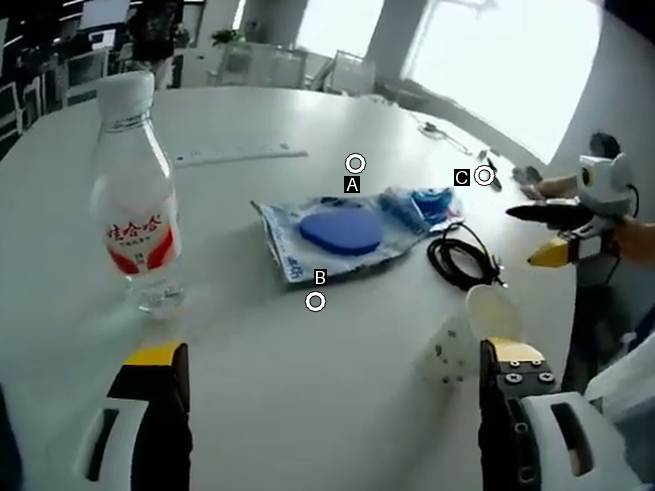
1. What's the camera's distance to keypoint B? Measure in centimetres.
23.8 cm
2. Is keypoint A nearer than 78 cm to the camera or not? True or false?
true
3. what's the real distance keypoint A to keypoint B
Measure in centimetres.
33.6 cm
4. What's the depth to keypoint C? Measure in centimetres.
77.6 cm
